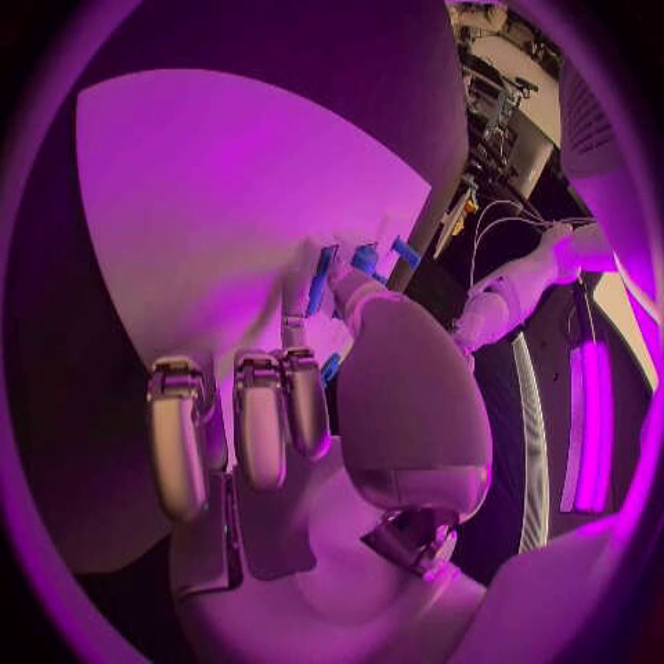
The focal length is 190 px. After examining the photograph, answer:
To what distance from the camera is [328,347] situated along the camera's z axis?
30.5cm

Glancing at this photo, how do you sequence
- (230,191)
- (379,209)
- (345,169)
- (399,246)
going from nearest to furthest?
1. (230,191)
2. (345,169)
3. (379,209)
4. (399,246)

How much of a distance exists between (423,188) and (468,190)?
1.409 m

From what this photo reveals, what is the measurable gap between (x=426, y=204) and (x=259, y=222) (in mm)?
344

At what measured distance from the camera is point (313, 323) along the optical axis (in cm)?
20.2

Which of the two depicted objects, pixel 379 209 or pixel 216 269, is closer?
pixel 216 269

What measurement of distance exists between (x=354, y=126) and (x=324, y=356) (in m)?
0.265

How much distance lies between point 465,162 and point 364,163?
0.574 meters

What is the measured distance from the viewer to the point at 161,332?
0.226 feet

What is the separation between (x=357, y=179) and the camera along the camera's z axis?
0.389 feet

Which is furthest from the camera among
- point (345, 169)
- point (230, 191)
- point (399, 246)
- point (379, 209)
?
point (399, 246)

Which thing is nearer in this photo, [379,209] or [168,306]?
[168,306]

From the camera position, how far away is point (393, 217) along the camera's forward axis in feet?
0.677

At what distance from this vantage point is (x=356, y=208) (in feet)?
0.454

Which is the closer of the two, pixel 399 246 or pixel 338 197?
pixel 338 197

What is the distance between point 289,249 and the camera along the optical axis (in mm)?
112

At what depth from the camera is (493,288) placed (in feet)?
1.014

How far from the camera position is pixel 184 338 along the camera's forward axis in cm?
8.3

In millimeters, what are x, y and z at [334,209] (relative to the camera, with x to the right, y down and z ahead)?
(5, -69, 121)

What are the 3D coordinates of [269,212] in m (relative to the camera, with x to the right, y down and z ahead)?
(-0.029, -0.049, 0.085)

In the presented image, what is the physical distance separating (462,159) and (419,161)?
372 mm

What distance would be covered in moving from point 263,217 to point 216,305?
4.5 centimetres

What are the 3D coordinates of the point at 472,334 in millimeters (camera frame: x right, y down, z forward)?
(294, 3, 309)
